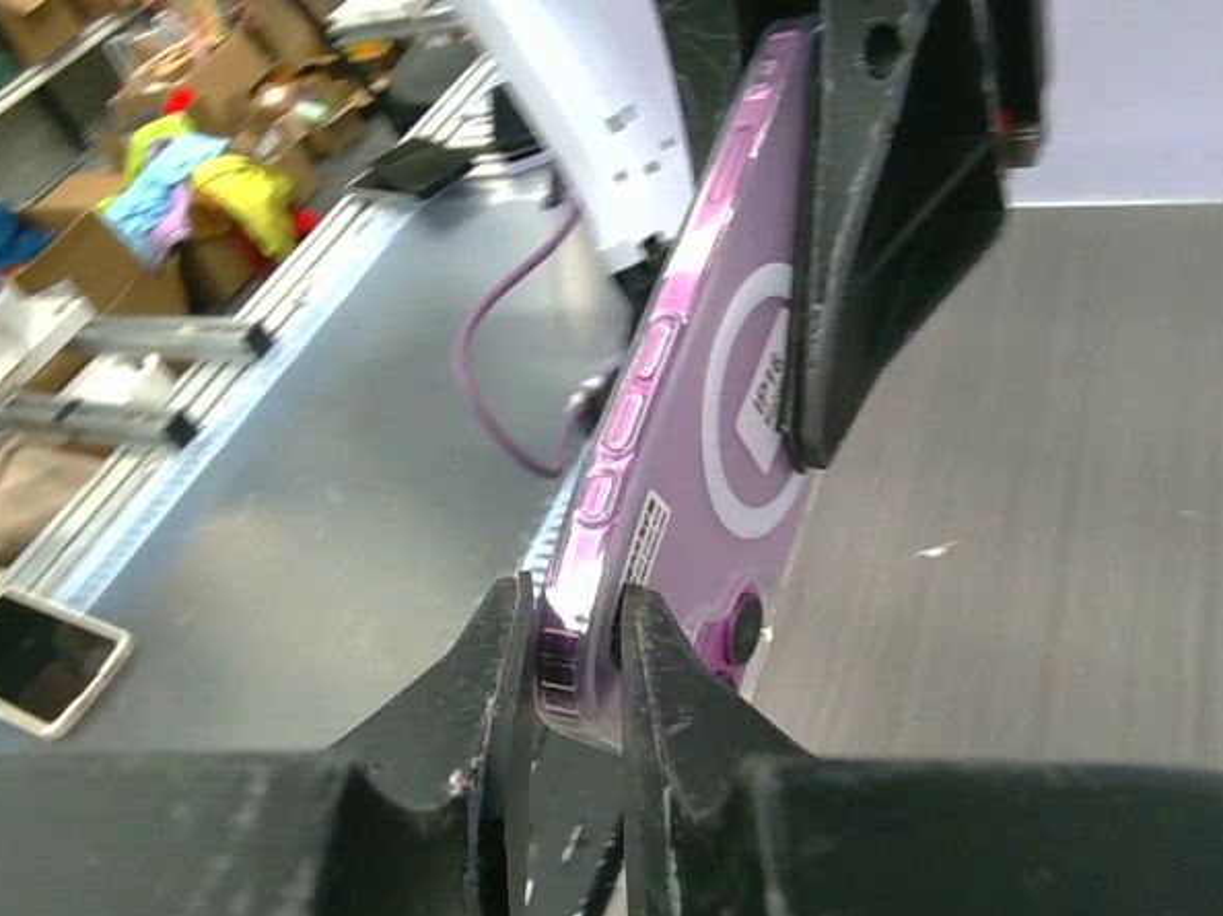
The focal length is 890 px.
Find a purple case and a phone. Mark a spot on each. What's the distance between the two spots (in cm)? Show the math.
Purple case: at (688, 499), depth: about 16.0 cm
Phone: at (33, 659), depth: about 63.0 cm
Gap across the image: about 43.6 cm
Depth gap = 63.0 - 16.0 = 47.0 cm
Straight-line distance = sqrt(gap across the image^2 + depth gap^2) = sqrt(43.6^2 + 47.0^2) = 64.1 cm
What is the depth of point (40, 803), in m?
0.033
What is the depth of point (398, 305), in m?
0.816
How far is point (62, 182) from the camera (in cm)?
302.2
